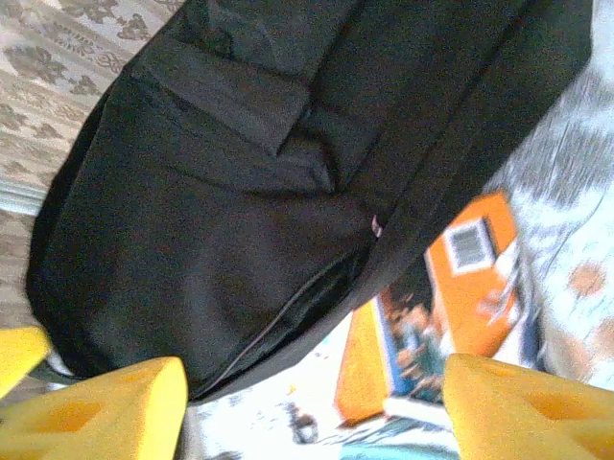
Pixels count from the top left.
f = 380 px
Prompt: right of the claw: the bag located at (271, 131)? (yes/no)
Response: No

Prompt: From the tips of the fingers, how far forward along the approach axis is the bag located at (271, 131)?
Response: Around 15.5 cm forward.

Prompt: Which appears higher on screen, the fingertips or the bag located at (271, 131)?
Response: The bag located at (271, 131) is higher in the photo.

